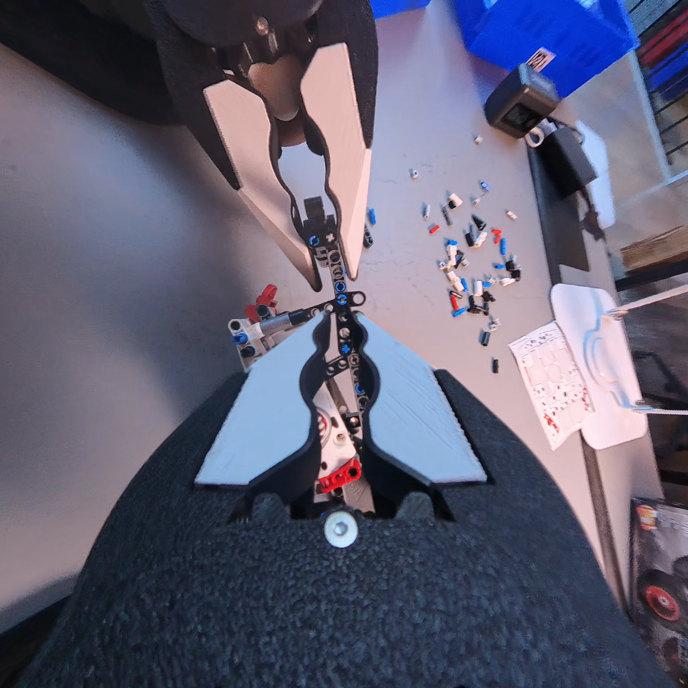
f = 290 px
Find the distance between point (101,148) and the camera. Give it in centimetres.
roughly 20.8 centimetres
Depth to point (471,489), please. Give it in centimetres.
roughly 6.2 centimetres
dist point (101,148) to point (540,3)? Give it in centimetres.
roughly 56.9 centimetres
